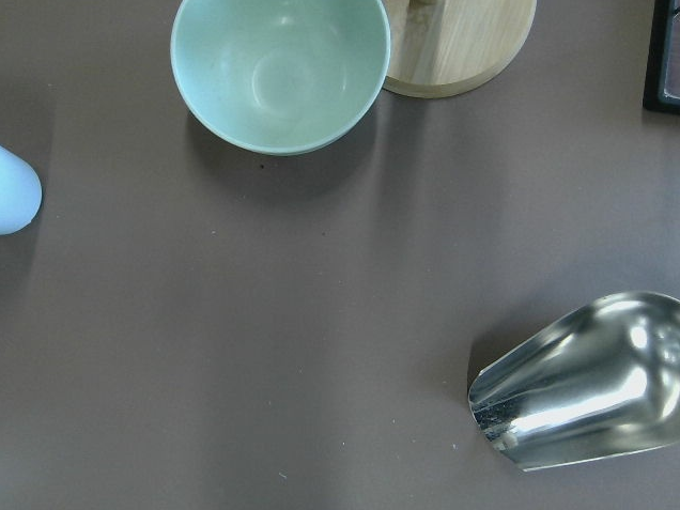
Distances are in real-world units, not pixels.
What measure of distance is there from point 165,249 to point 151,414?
4.53 inches

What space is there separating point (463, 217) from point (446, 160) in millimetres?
42

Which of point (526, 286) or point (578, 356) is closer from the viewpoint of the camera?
point (578, 356)

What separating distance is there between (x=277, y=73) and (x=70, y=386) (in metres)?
0.265

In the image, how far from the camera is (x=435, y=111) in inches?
13.84

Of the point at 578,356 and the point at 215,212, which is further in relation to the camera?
the point at 215,212

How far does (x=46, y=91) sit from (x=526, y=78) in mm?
349

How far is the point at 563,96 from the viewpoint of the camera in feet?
1.146

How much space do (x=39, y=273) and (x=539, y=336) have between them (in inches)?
13.82

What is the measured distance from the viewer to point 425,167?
34.9 cm

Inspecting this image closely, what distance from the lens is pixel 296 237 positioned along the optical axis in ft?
1.145

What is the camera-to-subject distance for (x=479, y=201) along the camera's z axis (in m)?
0.346

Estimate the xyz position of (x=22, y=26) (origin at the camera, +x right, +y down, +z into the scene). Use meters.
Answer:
(-0.237, -0.171, 0.366)

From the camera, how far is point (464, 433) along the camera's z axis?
0.337 metres

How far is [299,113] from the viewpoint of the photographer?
13.67 inches

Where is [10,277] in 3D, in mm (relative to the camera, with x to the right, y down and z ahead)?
(-237, 16, 354)

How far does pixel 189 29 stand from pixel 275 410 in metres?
0.256

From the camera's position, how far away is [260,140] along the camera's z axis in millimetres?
322

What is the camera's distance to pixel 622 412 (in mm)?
317

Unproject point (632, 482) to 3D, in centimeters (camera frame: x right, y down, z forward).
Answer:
(19.6, 15.3, 33.1)
